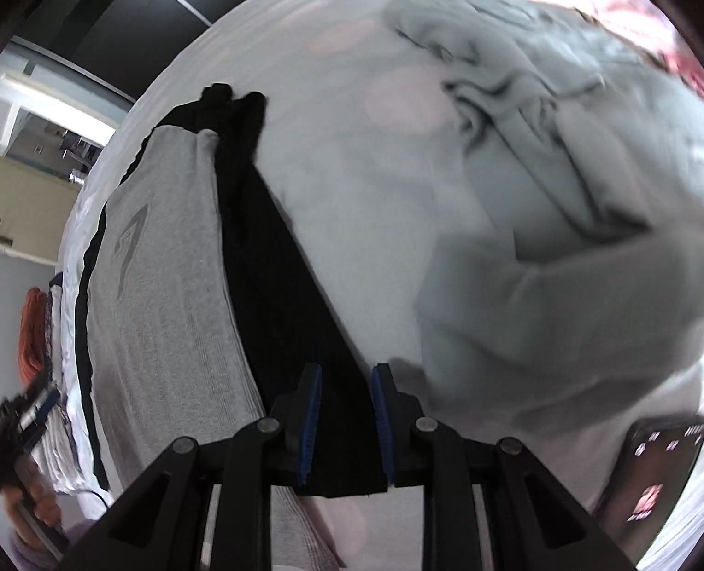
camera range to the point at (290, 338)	142 millimetres
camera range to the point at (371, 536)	101 millimetres
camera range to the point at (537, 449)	83 millimetres
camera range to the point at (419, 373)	114 millimetres
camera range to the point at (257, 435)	68 millimetres
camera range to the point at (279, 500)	121 millimetres
